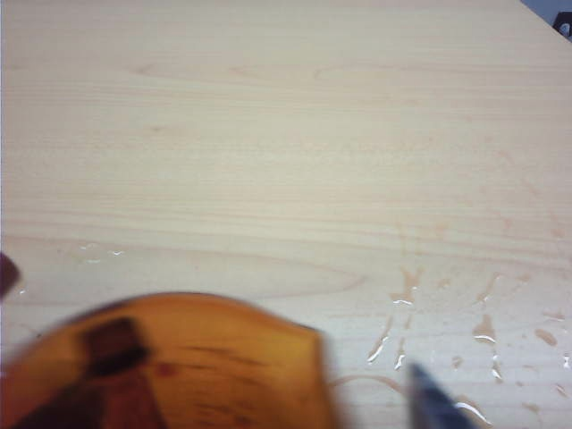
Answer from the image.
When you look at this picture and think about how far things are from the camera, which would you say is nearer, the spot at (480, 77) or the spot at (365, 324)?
The spot at (365, 324).
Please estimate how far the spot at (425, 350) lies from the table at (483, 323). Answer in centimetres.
Roughly 2.6 centimetres.
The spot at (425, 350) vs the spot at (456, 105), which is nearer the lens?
The spot at (425, 350).
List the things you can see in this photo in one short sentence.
There is a light wood-grain table, scattered drops of liquid, a blurry orange object, and parts of some dark objects at the edges.
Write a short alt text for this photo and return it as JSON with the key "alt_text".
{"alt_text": "A blurry orange object at the bottom edge of a pale wood-grain table dotted with wet drops"}
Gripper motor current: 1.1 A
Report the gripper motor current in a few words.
It is 1.1 A.
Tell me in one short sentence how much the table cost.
I can't tell what the table cost from a photo.
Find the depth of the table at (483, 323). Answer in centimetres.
Roughly 14.8 centimetres.
